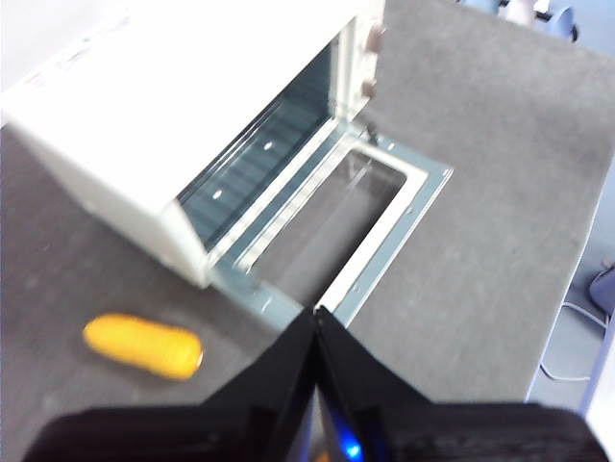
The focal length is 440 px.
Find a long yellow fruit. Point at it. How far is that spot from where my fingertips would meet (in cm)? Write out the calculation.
Where the fingertips would meet: at (318, 336), depth ≈ 12.3 cm
Long yellow fruit: at (167, 350), depth ≈ 45.3 cm
Forward = object depth - fingertip depth = 45.3 - 12.3 = 33.0 cm
Right of the fingertips ≈ -15.3 cm
Down from the fingertips ≈ 9.4 cm
Distance = √(forward² + right² + down²) = √(33.0² + (-15.3)² + 9.4²) = 37.6 cm
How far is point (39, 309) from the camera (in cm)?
51.9
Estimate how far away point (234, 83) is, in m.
0.412
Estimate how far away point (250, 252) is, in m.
0.510
